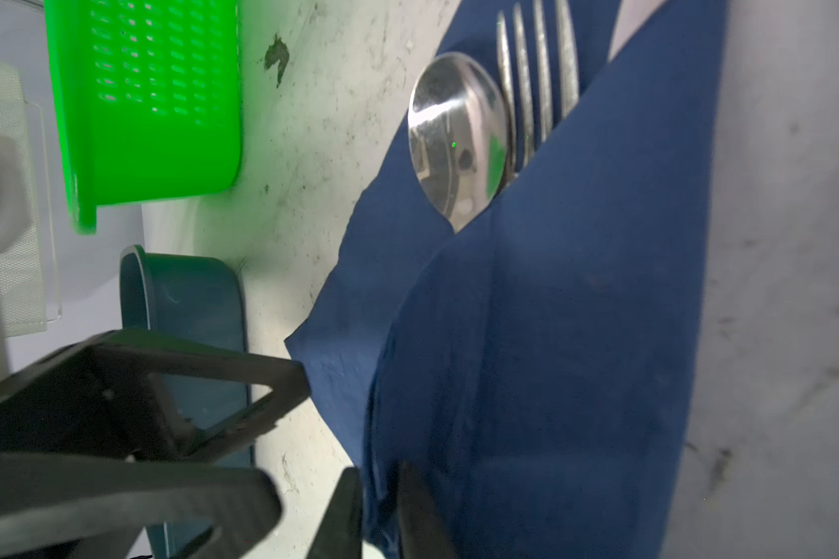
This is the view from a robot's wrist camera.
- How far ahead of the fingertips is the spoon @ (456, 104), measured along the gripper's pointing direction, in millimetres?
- 50 millimetres
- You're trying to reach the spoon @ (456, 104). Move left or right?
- right
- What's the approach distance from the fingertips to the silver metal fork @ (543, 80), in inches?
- 1.7 inches
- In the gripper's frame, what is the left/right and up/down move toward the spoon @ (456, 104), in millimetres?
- 25 millimetres right / 89 millimetres up
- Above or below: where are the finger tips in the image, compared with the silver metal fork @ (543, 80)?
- below
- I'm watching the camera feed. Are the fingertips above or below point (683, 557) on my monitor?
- above
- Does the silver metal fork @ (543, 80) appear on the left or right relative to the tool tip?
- right
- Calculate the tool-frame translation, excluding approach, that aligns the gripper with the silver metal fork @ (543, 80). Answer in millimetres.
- 46 millimetres right / 94 millimetres up
